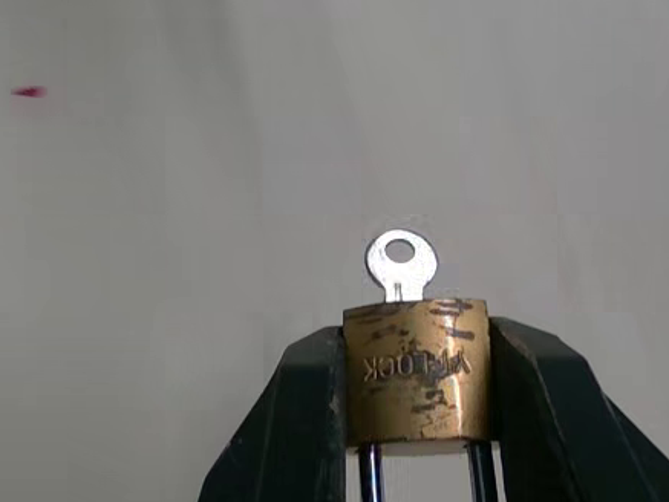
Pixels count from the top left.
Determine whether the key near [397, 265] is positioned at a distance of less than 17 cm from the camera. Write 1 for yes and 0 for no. 1
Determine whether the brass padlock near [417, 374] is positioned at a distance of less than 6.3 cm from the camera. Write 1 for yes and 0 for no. 0
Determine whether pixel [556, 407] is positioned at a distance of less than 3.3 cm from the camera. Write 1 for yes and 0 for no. 0
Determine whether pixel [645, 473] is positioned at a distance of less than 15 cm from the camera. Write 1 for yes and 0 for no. 1
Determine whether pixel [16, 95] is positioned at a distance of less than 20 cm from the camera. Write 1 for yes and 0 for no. 1
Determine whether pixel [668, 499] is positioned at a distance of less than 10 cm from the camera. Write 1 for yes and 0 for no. 1
